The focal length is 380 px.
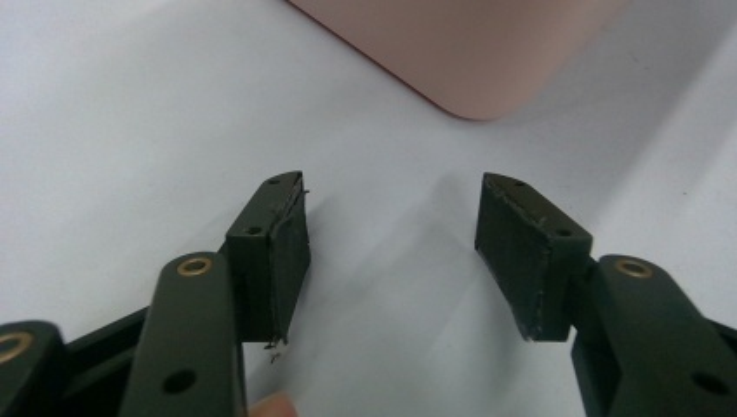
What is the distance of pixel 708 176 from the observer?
0.132m

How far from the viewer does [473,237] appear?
0.377ft

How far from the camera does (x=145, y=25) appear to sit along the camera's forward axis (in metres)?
0.149

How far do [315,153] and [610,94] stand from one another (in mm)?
118

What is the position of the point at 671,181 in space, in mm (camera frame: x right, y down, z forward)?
(105, -9, 130)

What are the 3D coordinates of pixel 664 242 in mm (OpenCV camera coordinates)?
(94, 11, 119)

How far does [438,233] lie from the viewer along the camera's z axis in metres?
0.115

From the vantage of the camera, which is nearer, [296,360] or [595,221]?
[296,360]

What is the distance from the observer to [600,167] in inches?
5.13

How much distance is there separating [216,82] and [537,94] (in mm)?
121

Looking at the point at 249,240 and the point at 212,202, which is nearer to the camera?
the point at 249,240

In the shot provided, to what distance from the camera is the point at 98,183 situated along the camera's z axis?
0.116 meters

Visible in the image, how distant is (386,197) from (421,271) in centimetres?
2.6

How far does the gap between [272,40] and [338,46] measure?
1.03 inches

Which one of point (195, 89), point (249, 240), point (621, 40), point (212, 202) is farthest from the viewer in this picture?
point (621, 40)

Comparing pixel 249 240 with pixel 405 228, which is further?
pixel 405 228

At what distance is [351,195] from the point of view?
0.391ft

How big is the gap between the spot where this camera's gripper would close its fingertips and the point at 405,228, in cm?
1.4

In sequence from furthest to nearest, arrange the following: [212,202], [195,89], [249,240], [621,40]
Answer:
[621,40] → [195,89] → [212,202] → [249,240]

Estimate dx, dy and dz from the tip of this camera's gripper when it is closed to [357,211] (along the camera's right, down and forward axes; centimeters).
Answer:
(-0.8, 0.5, 0.9)

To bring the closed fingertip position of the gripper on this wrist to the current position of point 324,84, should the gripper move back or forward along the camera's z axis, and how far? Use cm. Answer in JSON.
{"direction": "forward", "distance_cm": 3.2}

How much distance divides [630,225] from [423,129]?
7.4 centimetres

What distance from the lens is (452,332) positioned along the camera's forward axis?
102 mm

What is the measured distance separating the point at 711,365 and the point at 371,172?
0.302 feet

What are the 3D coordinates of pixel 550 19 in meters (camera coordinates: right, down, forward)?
(0.045, -0.047, 0.093)

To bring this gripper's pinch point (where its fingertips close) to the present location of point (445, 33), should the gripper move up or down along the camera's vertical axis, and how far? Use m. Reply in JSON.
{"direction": "up", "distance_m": 0.047}

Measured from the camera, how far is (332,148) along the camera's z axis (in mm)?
127
